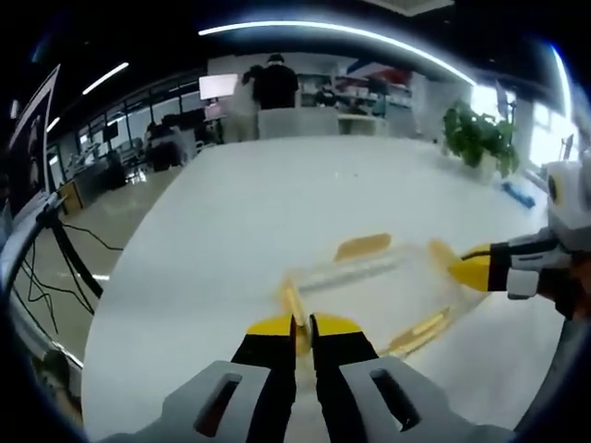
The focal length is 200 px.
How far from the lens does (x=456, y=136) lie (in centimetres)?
51.7

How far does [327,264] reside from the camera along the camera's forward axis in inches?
9.10

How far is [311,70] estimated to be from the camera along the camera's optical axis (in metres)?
2.819

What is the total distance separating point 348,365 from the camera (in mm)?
55

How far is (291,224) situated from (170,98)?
426.8cm

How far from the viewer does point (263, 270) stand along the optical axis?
22.9 centimetres

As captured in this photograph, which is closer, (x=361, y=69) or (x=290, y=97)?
(x=290, y=97)

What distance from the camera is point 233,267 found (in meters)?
0.235

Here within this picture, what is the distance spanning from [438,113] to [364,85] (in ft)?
6.315

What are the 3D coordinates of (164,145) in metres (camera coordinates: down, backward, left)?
(-1.369, -2.630, 2.393)

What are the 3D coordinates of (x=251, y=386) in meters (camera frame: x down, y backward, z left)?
(0.052, -0.045, 0.016)

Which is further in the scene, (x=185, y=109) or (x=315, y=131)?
(x=185, y=109)

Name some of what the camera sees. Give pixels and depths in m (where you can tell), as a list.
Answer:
- wide white table [231,239]: 0.280 m
- leafy green plant [480,137]

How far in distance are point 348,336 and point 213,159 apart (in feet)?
2.632

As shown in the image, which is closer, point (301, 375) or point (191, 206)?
point (301, 375)

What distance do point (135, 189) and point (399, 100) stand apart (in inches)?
212.44

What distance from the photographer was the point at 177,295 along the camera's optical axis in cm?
19.3

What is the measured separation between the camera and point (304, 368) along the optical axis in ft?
0.419
